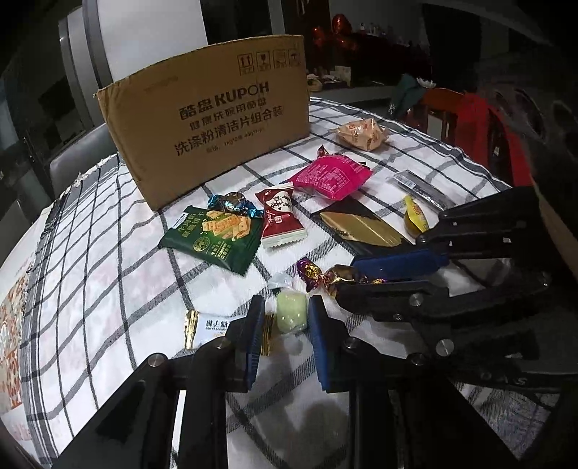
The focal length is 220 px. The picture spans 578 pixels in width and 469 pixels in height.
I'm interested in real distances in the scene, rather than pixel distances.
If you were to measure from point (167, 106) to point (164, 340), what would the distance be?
7.74 inches

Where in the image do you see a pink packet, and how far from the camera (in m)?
[330,176], 0.174 m

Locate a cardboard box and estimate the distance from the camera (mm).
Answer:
[216, 118], 194 mm

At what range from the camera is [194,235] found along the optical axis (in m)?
0.17

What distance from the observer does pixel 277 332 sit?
12.4 centimetres

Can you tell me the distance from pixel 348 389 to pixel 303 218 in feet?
0.46

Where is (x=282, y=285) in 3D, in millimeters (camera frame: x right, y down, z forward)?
(-3, 26, 145)

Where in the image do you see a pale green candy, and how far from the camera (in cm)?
(290, 315), 12.1 cm

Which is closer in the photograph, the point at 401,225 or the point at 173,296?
the point at 173,296

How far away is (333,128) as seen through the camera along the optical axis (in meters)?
0.31

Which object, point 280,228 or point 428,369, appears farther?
point 280,228

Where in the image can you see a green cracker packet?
[214, 237]

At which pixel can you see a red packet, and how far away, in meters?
(280, 217), 0.161 meters

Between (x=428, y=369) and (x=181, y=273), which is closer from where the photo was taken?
(x=428, y=369)

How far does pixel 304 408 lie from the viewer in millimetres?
94

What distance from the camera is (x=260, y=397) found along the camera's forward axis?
0.10 meters

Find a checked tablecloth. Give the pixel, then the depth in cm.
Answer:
(108, 274), 16.7 cm

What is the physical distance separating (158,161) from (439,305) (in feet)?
0.80

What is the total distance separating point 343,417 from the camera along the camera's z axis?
0.287 ft

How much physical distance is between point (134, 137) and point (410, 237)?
0.839ft

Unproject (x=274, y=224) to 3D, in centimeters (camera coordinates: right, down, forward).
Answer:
(-0.9, -1.5, 16.1)

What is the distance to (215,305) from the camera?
0.14m

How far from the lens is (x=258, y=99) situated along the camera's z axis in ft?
0.68
